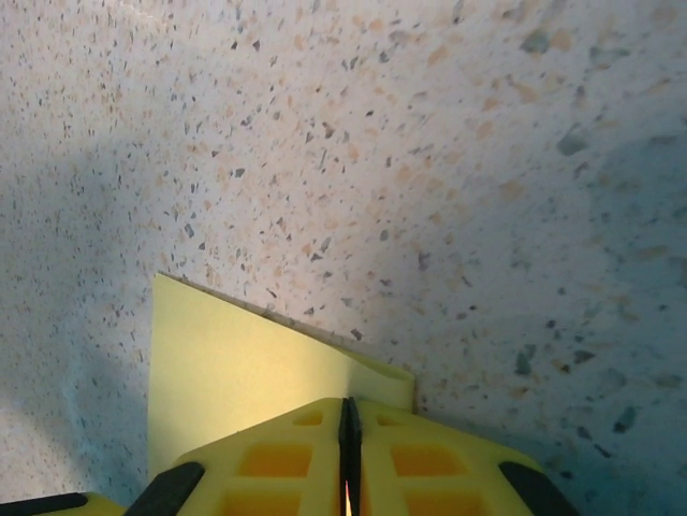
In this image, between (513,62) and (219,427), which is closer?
(513,62)

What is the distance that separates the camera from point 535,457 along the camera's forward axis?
0.238 ft

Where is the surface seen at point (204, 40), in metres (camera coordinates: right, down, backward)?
(-0.039, -0.061, -0.114)

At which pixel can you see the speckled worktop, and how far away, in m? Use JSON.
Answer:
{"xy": [429, 161], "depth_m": 0.079}

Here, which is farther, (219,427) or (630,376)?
(219,427)

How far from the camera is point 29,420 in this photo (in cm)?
23.2

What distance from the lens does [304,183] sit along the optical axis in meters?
0.098

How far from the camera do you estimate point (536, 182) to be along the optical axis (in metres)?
0.068

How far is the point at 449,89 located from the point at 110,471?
19.6cm

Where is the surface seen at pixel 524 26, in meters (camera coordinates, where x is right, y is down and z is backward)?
(0.029, -0.038, -0.067)

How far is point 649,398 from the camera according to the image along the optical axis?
62 millimetres

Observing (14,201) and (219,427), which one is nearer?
(219,427)

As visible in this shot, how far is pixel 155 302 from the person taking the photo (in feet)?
0.465

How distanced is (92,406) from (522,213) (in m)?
0.190

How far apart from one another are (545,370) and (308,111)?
0.071m

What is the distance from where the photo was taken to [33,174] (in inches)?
7.71

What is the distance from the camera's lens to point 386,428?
2.90 inches

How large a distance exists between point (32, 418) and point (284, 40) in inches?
9.69
